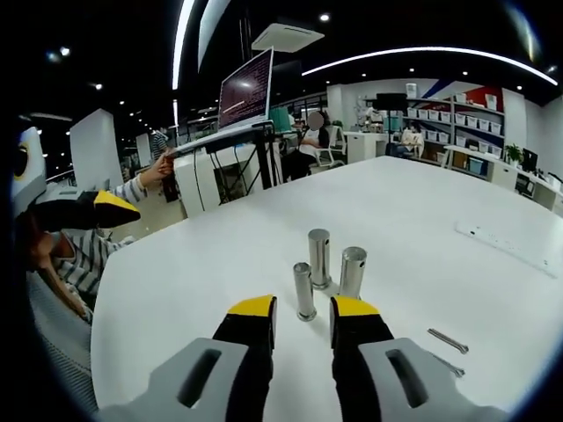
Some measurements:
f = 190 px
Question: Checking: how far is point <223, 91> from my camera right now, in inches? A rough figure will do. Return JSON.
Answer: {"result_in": 21}

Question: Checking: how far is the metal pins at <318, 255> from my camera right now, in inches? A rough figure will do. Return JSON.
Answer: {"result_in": 7}

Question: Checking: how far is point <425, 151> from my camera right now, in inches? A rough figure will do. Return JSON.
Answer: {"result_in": 140}

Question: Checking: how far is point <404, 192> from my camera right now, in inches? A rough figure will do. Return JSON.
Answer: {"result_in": 16}

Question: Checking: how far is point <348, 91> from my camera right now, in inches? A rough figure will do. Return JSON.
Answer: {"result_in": 187}

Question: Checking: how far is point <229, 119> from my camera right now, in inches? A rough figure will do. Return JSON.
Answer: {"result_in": 21}

